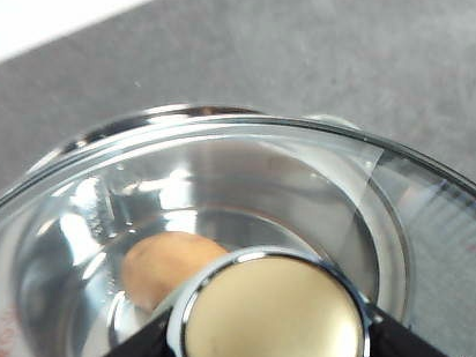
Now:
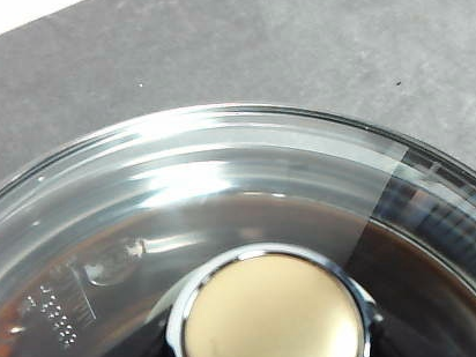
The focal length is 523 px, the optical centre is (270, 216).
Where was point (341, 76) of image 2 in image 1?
[290, 77]
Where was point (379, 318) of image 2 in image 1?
on the gripper
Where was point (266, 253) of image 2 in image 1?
moved
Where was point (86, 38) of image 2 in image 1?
[94, 51]
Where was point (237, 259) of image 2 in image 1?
moved
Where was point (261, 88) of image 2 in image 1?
[229, 85]
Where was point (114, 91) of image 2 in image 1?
[117, 88]
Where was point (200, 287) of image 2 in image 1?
moved
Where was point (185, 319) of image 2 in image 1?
moved
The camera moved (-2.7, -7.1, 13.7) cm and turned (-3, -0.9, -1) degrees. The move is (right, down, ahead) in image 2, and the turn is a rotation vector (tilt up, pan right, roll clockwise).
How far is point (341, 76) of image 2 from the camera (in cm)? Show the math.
Same point in image 1: (290, 77)
Lens distortion: small
With the camera's turn undone = (290, 77) rotated by (3, 0.9, 1) degrees = (301, 48)
Disparity in x = 301 - 341 = -40 px
Pixels from centre = 301 - 270 = 31 px
Depth = (focal length * move right - pixels from centre * move ahead) / disparity = (523 * (-2.7) - 31 * 13.7) / (-40) = (-1412.1 - 424.7) / (-40) = -1836.8 / (-40) = 45.9 cm
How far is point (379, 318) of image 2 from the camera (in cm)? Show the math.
Same point in image 1: it moves with the camera, so can't triangulate
Depth by eye ~ 12.7 cm
